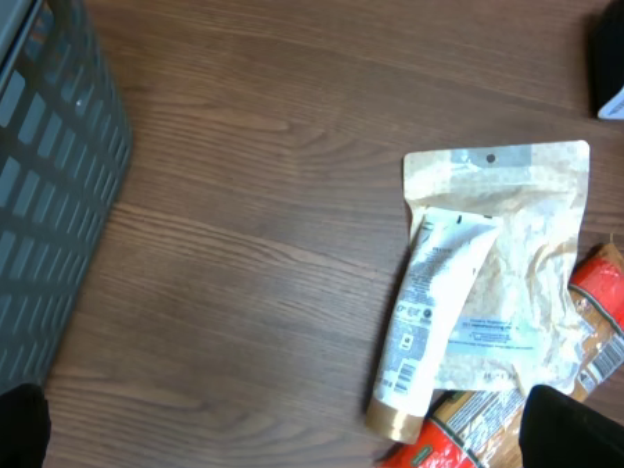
A grasp on the white tube requires a jaw opening of about 51 millimetres.
At its longest, the white tube measures roughly 212 millimetres.
Along the camera's viewing axis, the white tube is 409 millimetres out.
